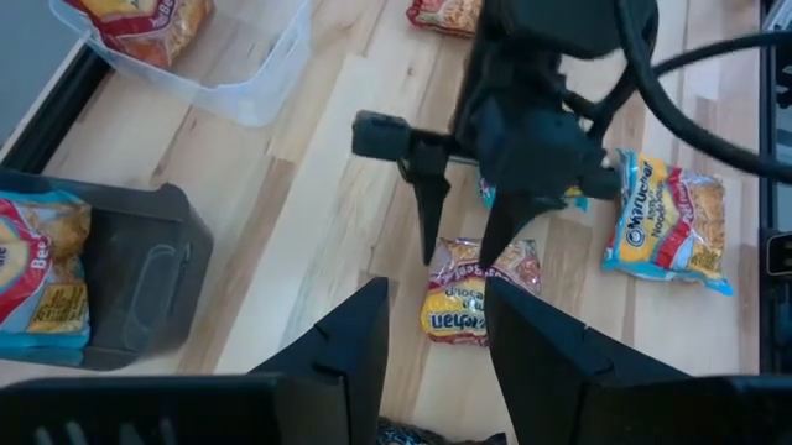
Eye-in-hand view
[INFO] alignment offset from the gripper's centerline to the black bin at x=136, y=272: Left 25.1 cm and down 10.8 cm.
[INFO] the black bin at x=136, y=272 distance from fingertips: 35.6 cm.
